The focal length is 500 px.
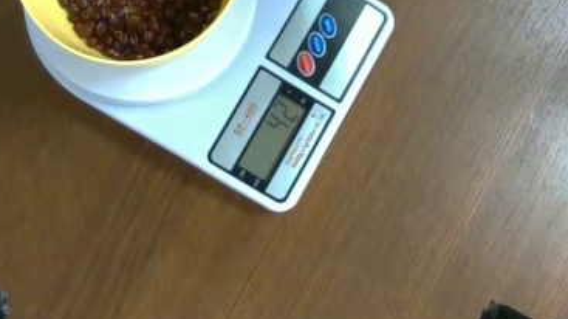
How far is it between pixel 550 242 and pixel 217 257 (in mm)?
217

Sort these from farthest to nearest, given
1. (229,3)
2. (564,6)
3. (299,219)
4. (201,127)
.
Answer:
(564,6)
(299,219)
(201,127)
(229,3)

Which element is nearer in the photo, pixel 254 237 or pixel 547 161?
pixel 254 237

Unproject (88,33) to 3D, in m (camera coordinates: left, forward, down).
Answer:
(0.113, 0.281, -0.073)

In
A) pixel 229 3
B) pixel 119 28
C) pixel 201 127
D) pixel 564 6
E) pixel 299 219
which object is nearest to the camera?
pixel 229 3

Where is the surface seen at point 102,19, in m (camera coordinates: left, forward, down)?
(0.105, 0.282, -0.081)

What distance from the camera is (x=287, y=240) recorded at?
0.33 m

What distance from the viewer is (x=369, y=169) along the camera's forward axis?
0.34 metres

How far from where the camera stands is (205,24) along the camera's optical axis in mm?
289

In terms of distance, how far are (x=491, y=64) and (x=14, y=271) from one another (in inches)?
13.48

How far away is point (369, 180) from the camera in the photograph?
0.33 meters

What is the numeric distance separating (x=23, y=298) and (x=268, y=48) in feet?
0.72

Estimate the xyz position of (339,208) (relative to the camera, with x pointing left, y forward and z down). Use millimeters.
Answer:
(-35, 330, 31)

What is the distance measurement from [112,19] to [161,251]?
0.14 m

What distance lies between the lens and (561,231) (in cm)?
34.2

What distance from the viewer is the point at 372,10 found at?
32.9 centimetres

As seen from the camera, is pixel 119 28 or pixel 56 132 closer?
pixel 119 28

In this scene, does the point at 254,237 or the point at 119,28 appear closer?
the point at 119,28

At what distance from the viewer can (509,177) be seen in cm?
34.3

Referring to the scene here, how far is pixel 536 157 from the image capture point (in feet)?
1.14

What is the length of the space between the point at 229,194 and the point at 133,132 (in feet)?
0.25

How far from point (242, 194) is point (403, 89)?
0.13 metres

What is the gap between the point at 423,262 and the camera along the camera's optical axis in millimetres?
331
